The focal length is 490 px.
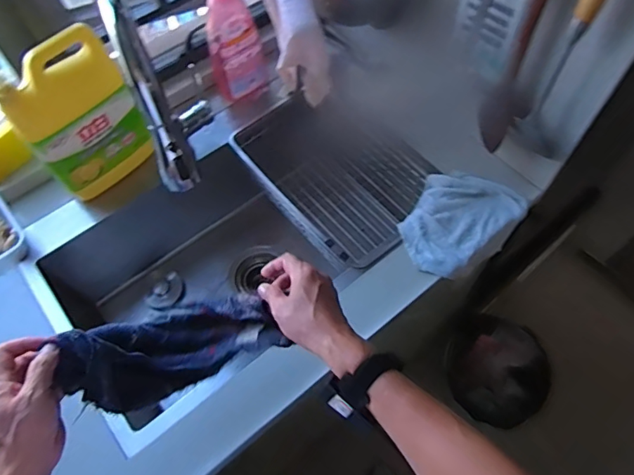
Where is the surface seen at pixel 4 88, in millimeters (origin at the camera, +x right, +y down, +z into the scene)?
(-426, -204, 662)

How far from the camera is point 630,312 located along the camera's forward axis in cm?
159.3

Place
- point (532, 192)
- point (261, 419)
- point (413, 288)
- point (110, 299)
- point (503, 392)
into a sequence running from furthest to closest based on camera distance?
point (503, 392) > point (110, 299) > point (532, 192) > point (413, 288) > point (261, 419)

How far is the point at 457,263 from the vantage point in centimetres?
78.4

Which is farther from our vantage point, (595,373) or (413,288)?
(595,373)

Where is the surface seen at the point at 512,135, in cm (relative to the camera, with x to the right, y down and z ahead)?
(31.4, -16.4, 77.8)

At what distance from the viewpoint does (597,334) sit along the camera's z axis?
1653mm

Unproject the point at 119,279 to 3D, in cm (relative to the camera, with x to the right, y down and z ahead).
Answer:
(-40.6, 8.6, 99.5)

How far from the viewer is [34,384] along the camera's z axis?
488 mm

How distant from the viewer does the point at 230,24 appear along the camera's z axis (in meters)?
0.841

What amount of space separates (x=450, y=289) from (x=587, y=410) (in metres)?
0.703

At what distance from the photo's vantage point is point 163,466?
665 mm

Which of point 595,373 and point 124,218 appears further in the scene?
point 595,373

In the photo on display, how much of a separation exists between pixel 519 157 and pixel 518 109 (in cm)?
11.0

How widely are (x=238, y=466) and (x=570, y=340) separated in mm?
1188

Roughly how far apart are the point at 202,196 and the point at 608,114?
1101mm

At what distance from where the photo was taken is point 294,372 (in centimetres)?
69.6

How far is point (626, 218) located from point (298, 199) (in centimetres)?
107.0

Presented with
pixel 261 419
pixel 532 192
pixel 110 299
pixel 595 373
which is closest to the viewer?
pixel 261 419

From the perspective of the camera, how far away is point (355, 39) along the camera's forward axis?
1010 mm

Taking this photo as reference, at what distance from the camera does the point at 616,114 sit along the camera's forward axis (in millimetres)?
1291

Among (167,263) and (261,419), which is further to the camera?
(167,263)

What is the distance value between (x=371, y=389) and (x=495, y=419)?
3.287ft
